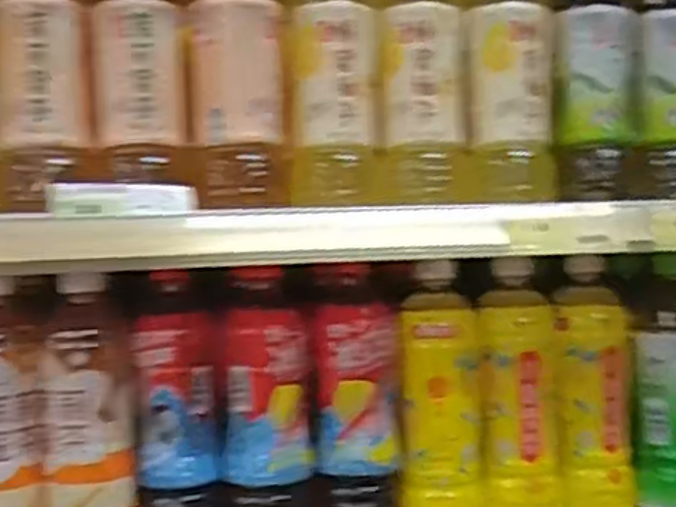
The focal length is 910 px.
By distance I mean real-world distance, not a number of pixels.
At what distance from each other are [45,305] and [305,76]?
246 mm

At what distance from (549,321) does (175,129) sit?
316mm

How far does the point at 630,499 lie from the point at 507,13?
38.7cm

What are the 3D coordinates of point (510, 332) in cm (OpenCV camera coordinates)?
(13.3, 6.1, 69.9)

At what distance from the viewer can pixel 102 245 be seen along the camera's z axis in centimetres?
62.5

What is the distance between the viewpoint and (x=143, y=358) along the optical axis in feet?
2.107

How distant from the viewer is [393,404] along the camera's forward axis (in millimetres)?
661

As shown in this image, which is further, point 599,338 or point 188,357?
point 599,338

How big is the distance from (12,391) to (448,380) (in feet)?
0.999

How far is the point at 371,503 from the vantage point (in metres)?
0.656

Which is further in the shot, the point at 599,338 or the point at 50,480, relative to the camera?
the point at 599,338

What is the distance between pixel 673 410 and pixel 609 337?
0.240 feet

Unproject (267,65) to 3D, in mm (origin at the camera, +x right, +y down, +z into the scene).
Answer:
(-50, -132, 640)

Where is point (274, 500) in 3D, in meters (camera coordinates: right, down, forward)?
(-0.046, 0.177, 0.647)

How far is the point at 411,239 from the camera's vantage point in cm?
65.6

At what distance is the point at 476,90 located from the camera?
26.55 inches

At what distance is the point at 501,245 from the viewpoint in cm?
64.0

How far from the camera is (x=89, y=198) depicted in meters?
0.602

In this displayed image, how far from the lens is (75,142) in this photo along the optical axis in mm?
625

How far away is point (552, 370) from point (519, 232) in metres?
0.131
